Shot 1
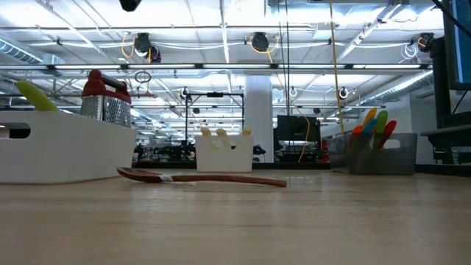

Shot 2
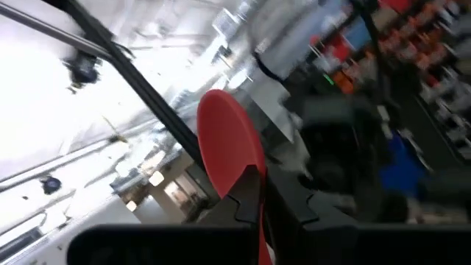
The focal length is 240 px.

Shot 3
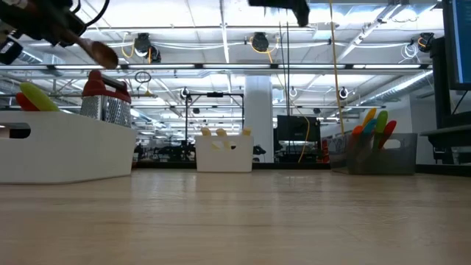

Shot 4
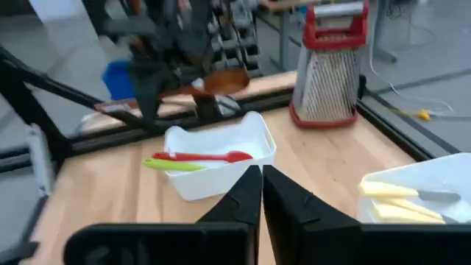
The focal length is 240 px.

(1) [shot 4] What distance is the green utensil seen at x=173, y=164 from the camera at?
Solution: 40 cm
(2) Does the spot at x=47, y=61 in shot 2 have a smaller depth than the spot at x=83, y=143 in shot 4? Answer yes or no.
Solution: no
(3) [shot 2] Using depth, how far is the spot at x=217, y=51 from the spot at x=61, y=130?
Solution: 249 cm
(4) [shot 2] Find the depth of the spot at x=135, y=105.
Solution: 359 cm
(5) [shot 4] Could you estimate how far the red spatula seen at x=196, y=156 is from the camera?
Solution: 43 cm
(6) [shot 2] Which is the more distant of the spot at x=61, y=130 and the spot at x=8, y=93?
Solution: the spot at x=61, y=130
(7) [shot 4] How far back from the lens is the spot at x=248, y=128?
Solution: 50 cm
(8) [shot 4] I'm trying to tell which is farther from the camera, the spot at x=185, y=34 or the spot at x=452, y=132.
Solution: the spot at x=452, y=132
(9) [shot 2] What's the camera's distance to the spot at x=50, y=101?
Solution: 252 cm
